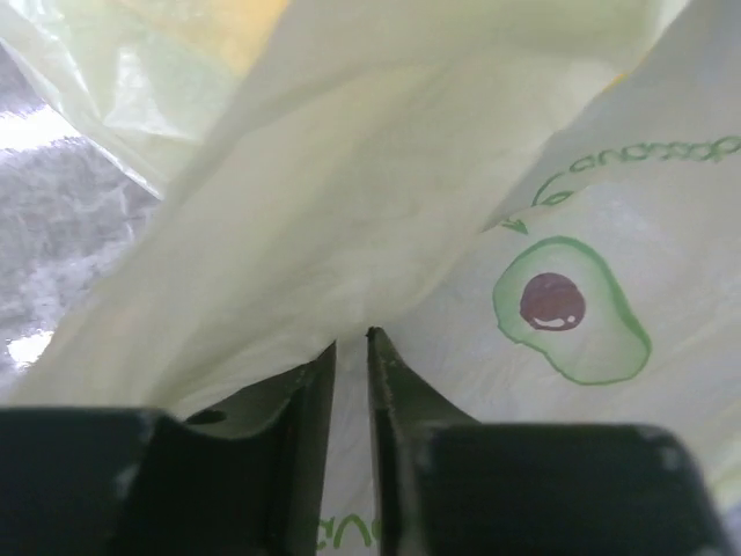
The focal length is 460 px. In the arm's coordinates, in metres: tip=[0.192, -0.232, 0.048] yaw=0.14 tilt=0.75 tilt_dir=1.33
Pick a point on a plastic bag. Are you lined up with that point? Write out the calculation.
Plastic bag: pixel (142, 74)
Spot straight below the gripper: (344, 328)
Error right in the picture ≈ -0.061 m
Error up in the picture ≈ 0.083 m
Picture right, in the arm's axes = (cos(yaw), sin(yaw)) = (cos(0.14), sin(0.14)) = (0.990, 0.140)
Picture up, in the arm's axes = (-sin(yaw), cos(yaw)) = (-0.140, 0.990)
Move = error right × picture right + error up × picture up = -0.061 × (0.990, 0.140) + 0.083 × (-0.140, 0.990) = (-0.072, 0.074) m
Target = tip + move = (0.192, -0.232) + (-0.072, 0.074) = (0.120, -0.158) m
Distance to move = √((-0.072)² + 0.074²) = 0.103 m
Lined up (within 0.02 m)? 0.103 ≥ 0.02, so no
